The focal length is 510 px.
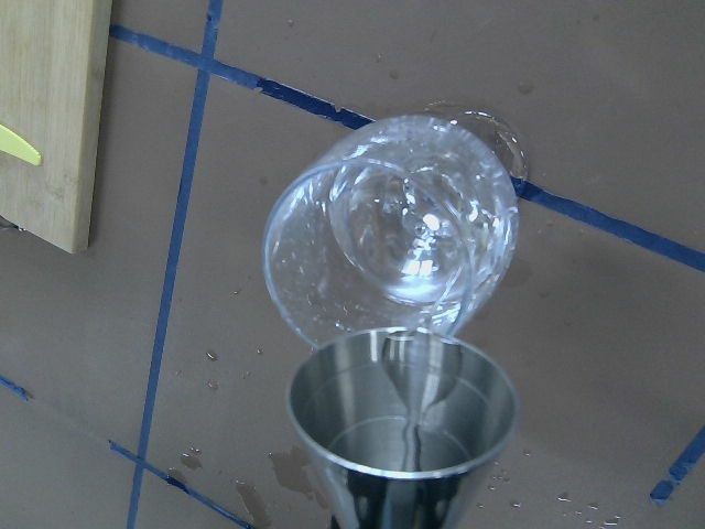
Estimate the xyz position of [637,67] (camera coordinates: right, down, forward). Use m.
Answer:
(0.151, -0.106, 0.271)

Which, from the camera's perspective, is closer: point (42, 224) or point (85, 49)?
point (85, 49)

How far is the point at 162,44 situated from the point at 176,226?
5.30 inches

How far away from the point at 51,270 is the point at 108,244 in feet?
0.274

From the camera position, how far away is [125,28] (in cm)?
37.0

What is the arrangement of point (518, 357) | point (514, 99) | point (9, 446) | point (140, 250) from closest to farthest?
point (514, 99) < point (518, 357) < point (140, 250) < point (9, 446)

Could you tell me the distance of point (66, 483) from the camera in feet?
1.933

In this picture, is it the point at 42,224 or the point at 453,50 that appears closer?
the point at 453,50

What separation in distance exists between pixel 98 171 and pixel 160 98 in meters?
0.092

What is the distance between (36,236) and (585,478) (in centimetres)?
50.1

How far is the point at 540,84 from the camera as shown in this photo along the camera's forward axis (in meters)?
0.289

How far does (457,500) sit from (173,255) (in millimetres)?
322

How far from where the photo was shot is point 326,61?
327mm

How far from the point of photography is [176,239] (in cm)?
41.7

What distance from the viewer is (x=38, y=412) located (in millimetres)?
563

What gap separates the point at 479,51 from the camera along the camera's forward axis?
29.4 centimetres

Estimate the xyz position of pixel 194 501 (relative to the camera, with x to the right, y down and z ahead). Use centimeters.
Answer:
(-16.1, 23.8, 51.9)

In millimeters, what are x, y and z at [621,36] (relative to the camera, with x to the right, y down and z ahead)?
(142, -121, 269)

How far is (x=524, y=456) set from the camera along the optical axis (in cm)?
36.9

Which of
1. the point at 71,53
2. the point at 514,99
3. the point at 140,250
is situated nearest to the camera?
the point at 514,99

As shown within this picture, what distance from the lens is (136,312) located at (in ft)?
1.508

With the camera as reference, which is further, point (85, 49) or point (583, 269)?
point (85, 49)

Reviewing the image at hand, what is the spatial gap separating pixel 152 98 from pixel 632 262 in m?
0.347
